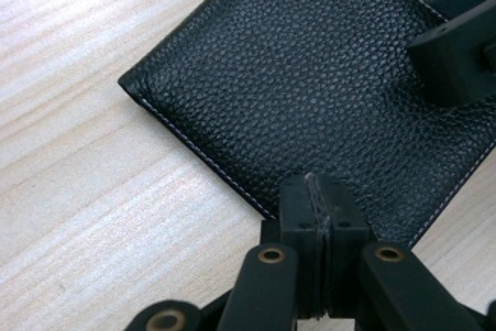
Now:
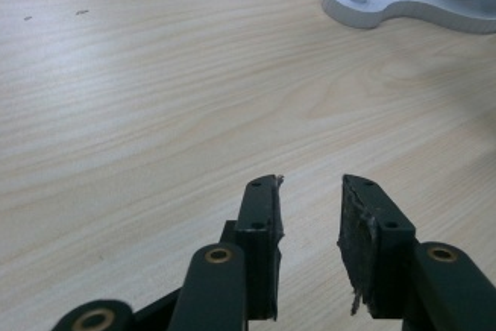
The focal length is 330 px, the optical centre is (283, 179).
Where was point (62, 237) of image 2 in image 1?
[14, 262]
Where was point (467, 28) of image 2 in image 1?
out of view
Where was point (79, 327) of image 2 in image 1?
on the gripper
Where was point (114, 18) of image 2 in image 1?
out of view
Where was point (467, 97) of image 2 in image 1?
out of view
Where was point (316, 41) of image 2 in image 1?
out of view
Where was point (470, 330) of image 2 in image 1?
on the gripper
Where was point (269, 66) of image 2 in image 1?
out of view
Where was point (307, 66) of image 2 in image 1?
out of view
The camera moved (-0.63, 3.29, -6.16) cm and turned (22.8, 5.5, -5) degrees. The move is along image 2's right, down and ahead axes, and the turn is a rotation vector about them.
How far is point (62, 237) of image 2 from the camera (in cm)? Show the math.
Match in image 1: (14, 262)
Lens distortion: small
Without the rotation = (14, 262) rotated by (-22.8, -5.5, 5) degrees = (-125, 409)
Disparity in x = -125 - 62 = -187 px
Pixels from centre = -125 - 283 = -408 px
Depth = (focal length * move right - pixels from centre * move ahead) / disparity = (330 * (-0.63) - (-408) * (-6.16)) / (-187) = (-207.9 - 2513.28) / (-187) = -2721.18 / (-187) = 14.6 cm
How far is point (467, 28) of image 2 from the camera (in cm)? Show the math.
Match in image 1: out of view, so can't triangulate
Estimated depth ~ 32.7 cm
